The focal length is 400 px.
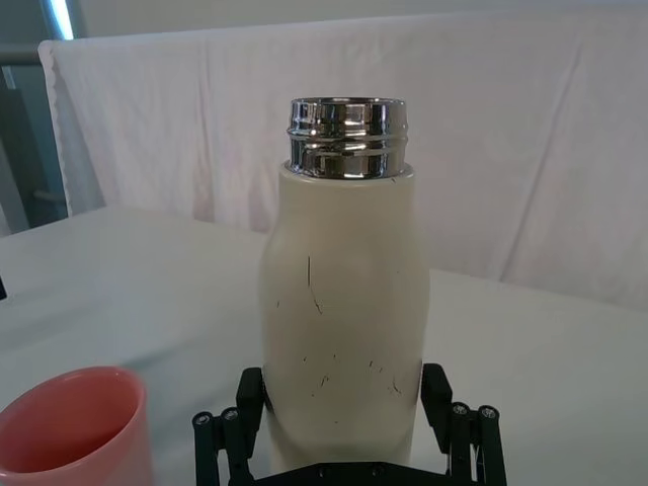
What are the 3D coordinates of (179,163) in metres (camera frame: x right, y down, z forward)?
(-0.282, -0.164, 0.759)

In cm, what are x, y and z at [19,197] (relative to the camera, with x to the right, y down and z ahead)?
(-83.2, -13.9, 106.8)

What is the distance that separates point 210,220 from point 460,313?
52.3 centimetres

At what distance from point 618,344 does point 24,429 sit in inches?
18.37

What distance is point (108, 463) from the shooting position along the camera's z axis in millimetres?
178

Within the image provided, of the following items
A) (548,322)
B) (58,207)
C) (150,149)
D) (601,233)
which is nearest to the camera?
(548,322)

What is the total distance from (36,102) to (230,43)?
71.2 cm

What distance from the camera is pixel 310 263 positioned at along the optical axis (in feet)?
0.420

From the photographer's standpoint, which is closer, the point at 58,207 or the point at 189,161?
the point at 189,161

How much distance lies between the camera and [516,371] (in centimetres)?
34.4

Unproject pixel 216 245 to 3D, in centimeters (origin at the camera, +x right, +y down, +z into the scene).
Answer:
(-17.0, -0.6, 61.1)

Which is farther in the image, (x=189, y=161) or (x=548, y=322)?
(x=189, y=161)

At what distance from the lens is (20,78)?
100.3cm

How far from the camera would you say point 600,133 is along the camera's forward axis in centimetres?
43.4

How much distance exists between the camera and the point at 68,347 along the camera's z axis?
371 millimetres

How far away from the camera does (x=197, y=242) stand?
0.619 meters

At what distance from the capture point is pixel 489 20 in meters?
0.454

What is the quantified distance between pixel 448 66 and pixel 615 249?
29.6cm

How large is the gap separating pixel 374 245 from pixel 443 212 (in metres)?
0.443

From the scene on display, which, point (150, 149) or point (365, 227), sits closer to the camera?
point (365, 227)

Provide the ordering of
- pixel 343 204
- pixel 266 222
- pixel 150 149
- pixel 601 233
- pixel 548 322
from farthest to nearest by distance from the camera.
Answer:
pixel 150 149
pixel 266 222
pixel 601 233
pixel 548 322
pixel 343 204

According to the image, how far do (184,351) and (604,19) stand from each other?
20.91 inches

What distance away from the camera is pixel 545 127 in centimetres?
45.6
